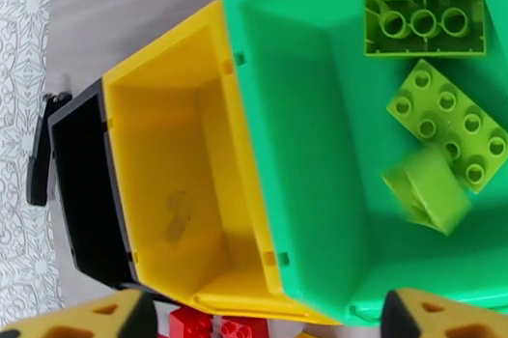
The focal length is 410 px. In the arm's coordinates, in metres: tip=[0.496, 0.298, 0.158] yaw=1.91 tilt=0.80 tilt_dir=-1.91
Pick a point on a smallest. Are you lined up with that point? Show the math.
Smallest: at (428, 192)
Going straight down, the gripper lands at: (429, 215)
Error right in the image ≈ 0.004 m
Error up in the image ≈ 0.014 m
Image right, in the arm's axes = (cos(yaw), sin(yaw)) = (cos(1.91), sin(1.91)) = (-0.333, 0.943)
Image up, in the arm's axes = (-sin(yaw), cos(yaw)) = (-0.943, -0.333)
Move = error right × image right + error up × image up = 0.004 × (-0.333, 0.943) + 0.014 × (-0.943, -0.333) = (-0.015, -0.001) m
Target = tip + move = (0.496, 0.298) + (-0.015, -0.001) = (0.481, 0.297) m
Distance to move = √((-0.015)² + (-0.001)²) = 0.015 m
Lined up (within 0.02 m)? 0.015 < 0.02, so yes
